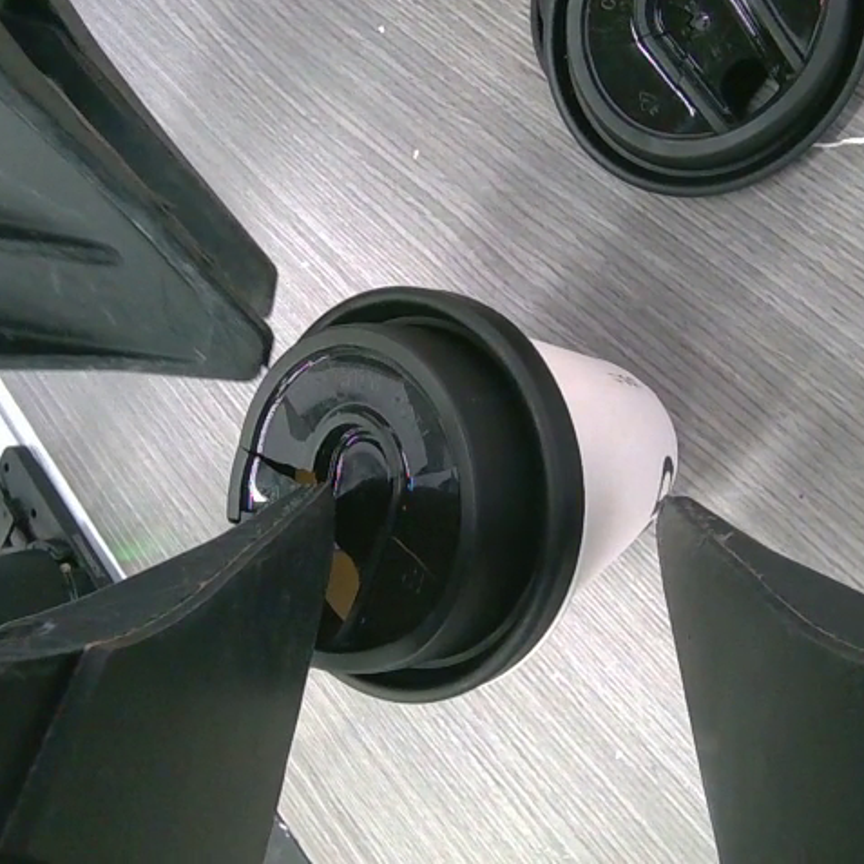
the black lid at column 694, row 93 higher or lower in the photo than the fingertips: higher
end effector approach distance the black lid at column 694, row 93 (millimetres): 107
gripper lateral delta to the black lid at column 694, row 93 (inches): right 2.1
